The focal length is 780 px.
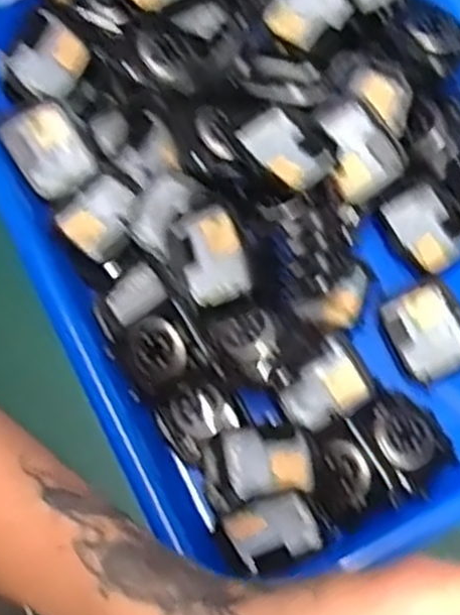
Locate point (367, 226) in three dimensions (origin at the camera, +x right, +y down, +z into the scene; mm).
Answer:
(66, -38, 374)

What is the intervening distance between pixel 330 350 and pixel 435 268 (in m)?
0.062

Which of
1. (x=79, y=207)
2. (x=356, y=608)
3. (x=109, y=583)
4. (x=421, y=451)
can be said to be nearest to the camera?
(x=356, y=608)

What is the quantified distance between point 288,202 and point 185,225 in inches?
1.87

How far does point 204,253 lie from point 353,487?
121 mm

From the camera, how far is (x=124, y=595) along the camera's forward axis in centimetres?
24.2

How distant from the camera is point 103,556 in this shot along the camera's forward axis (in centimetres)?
25.3

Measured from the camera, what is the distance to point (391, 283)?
0.364m

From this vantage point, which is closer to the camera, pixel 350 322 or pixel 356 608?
pixel 356 608

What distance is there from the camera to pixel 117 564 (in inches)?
9.85

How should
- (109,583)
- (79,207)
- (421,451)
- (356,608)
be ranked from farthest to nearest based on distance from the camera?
(79,207), (421,451), (109,583), (356,608)

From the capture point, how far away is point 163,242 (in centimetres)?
35.6

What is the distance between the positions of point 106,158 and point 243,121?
0.072 meters

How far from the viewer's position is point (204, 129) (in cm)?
35.8

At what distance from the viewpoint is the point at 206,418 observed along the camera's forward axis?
0.344 meters

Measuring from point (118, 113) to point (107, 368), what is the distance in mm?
122

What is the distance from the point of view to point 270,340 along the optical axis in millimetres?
330

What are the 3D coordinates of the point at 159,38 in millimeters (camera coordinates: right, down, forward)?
(-32, -124, 383)

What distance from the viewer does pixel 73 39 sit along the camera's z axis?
39.6 cm

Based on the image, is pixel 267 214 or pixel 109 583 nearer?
pixel 109 583

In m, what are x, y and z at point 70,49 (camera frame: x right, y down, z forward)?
(-0.076, -0.123, 0.397)

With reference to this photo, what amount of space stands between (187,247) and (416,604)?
0.197m

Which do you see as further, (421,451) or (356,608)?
(421,451)
